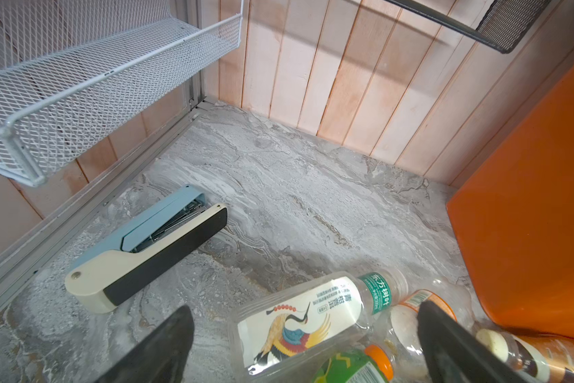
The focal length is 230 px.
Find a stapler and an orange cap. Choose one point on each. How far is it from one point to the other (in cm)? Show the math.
Stapler: pixel (127, 260), depth ≈ 21.9 cm
Orange cap: pixel (374, 352), depth ≈ 22.1 cm
Gap in the image plane ≈ 25.2 cm
Depth gap = 22.1 − 21.9 = 0.2 cm
Straight-line distance = √(gap in the image plane² + depth gap²) = √(25.2² + 0.2²) = 25.2 cm
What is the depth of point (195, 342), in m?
0.225
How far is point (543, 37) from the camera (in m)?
0.370
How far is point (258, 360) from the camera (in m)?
0.179
